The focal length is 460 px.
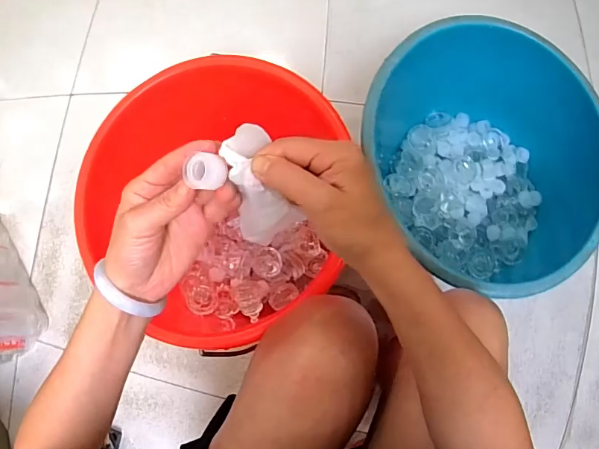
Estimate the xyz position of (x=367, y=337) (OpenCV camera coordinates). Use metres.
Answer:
(0.062, 0.095, 0.387)

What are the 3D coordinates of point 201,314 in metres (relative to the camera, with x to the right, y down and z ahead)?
(-0.141, 0.132, 0.649)

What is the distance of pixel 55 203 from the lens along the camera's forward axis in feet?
2.962

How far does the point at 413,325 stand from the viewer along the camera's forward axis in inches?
11.82

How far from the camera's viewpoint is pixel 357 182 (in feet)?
0.907

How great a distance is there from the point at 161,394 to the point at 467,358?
67.4 cm

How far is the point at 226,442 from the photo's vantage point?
1.321ft

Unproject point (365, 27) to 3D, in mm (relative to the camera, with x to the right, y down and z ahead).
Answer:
(159, -405, 894)

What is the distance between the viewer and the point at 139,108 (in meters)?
0.546

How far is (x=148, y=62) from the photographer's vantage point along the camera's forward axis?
947mm

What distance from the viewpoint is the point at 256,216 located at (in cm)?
32.3

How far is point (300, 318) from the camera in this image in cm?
39.9

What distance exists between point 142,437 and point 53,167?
632mm

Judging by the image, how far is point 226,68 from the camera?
1.794ft
